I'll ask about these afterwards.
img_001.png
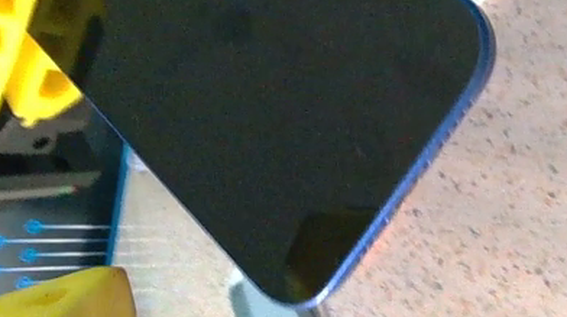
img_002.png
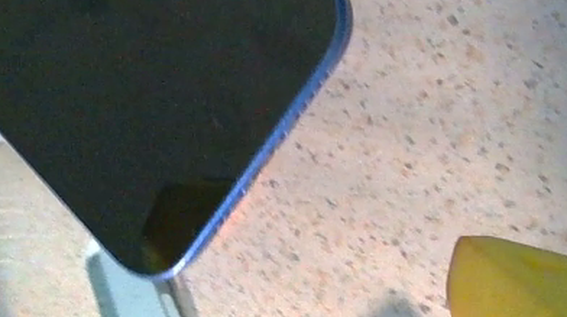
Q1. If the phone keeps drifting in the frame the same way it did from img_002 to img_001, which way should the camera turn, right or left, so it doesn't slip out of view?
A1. right

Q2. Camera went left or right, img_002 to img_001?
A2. left

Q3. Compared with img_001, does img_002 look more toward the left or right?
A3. right

